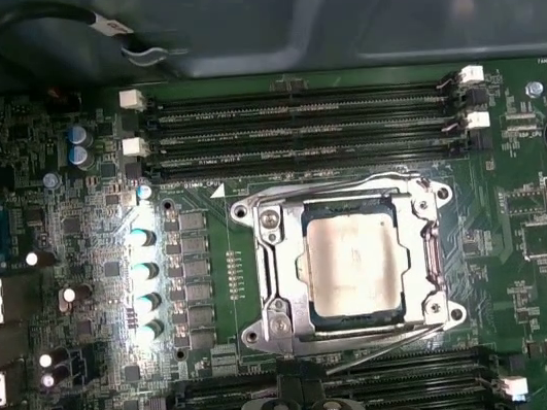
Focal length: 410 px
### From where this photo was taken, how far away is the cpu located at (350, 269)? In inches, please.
7.0

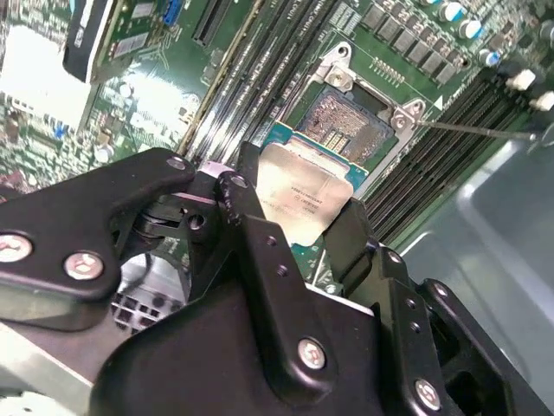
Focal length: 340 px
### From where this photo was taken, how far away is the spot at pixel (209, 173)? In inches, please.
4.8

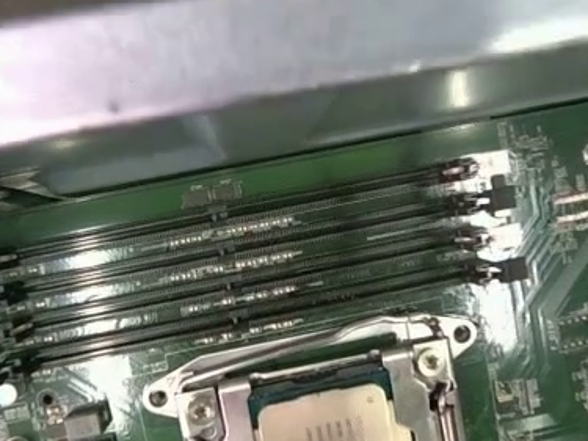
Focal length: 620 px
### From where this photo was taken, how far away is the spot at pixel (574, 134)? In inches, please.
7.6

